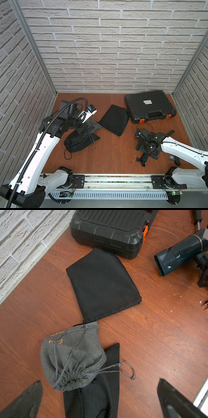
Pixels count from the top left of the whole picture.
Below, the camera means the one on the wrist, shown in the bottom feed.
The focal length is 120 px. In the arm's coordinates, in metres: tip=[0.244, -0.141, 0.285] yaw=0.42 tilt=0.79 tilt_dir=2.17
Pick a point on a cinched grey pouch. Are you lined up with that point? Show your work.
Cinched grey pouch: pixel (71, 359)
Where the gripper would land if lowered straight down: (115, 365)
Gap right in the image ~ -0.080 m
Gap up in the image ~ 0.014 m
Image right, in the arm's axes = (cos(yaw), sin(yaw)) = (cos(0.42), sin(0.42)) = (0.913, 0.408)
Image up, in the arm's axes = (-sin(yaw), cos(yaw)) = (-0.408, 0.913)
Move = gap right * image right + gap up * image up = -0.080 * (0.913, 0.408) + 0.014 * (-0.408, 0.913) = (-0.079, -0.020) m
New position = tip + move = (0.244, -0.141) + (-0.079, -0.020) = (0.165, -0.161) m
Distance to move = sqrt((-0.079)**2 + (-0.020)**2) = 0.081 m
Lined up (within 0.02 m)? 0.081 >= 0.02, so no
